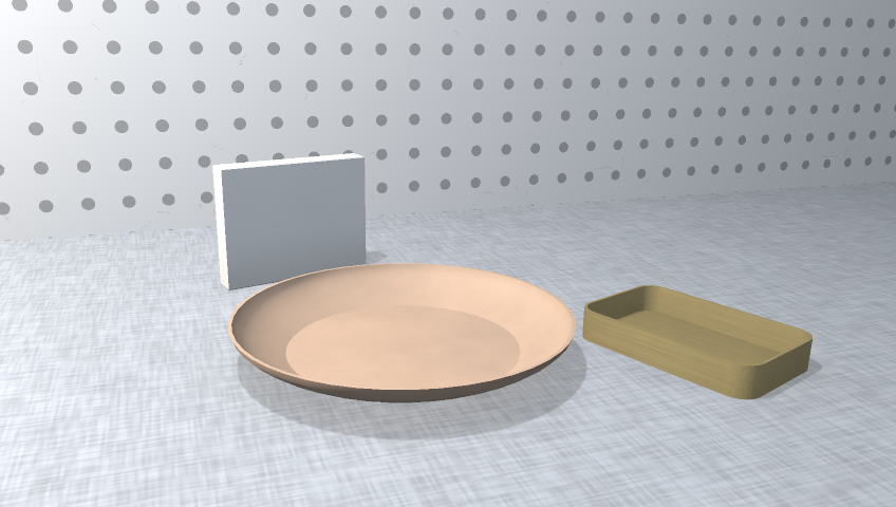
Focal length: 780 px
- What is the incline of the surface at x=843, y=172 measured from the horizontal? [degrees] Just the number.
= 90
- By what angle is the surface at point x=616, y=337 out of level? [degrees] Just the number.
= 90
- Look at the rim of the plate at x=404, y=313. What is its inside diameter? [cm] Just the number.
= 18.1
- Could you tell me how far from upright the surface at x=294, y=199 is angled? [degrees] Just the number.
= 0
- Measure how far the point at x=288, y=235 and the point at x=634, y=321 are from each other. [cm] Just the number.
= 24.0
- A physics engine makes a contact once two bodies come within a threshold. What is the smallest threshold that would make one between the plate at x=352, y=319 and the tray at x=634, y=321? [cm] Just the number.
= 1.6
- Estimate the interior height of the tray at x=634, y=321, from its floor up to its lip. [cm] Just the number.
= 1.7
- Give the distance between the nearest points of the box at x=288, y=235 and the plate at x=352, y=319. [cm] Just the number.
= 6.0
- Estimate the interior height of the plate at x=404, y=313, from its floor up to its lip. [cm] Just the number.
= 1.9
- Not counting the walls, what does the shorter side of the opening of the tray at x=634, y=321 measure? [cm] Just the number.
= 6.8
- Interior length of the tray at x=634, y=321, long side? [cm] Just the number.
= 10.8
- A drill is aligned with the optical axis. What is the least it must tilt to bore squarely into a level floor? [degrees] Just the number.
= 74
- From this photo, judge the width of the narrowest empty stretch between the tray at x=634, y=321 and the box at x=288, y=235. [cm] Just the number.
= 18.8
